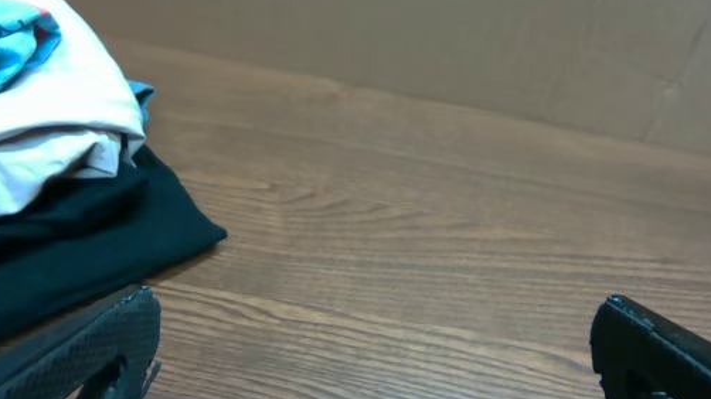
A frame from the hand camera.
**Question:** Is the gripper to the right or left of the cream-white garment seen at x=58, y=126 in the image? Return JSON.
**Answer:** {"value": "right"}

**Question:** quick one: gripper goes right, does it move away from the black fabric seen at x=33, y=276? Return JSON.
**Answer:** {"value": true}

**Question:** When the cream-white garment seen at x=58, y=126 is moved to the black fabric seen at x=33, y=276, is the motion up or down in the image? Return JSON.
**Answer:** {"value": "down"}

